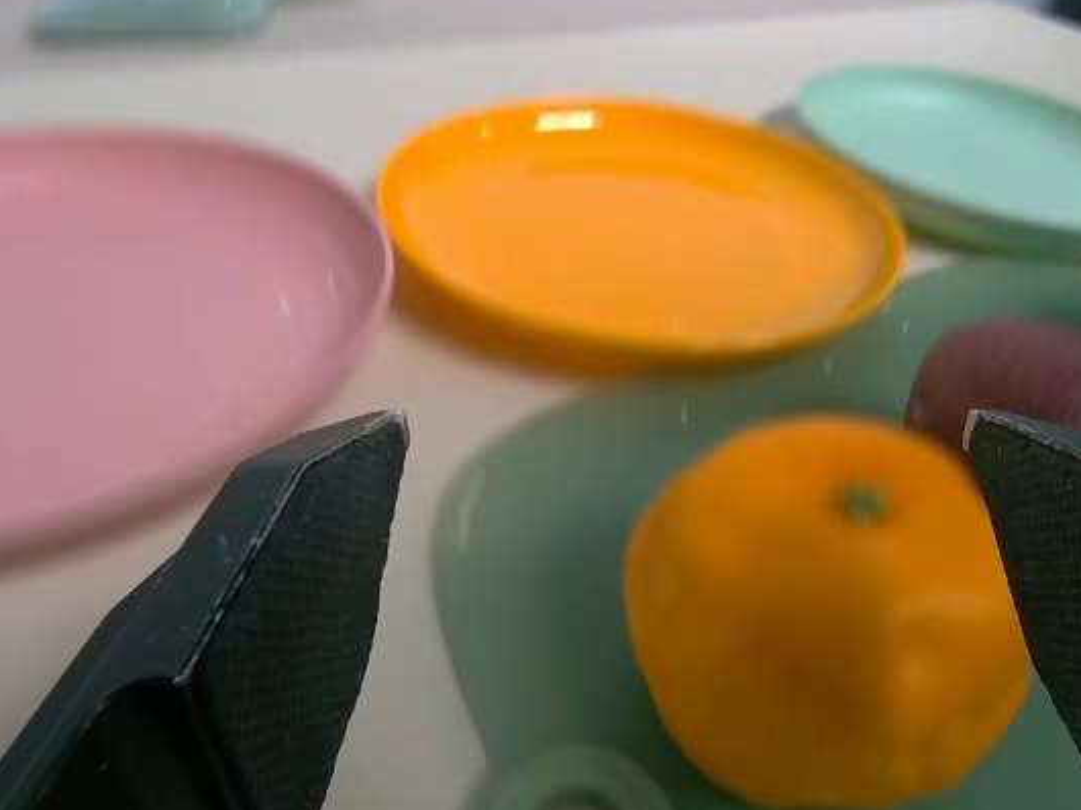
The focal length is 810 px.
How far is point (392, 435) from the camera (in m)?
0.10
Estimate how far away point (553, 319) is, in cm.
23.4
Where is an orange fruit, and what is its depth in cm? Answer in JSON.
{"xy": [831, 655], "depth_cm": 11.9}
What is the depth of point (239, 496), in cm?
7.2
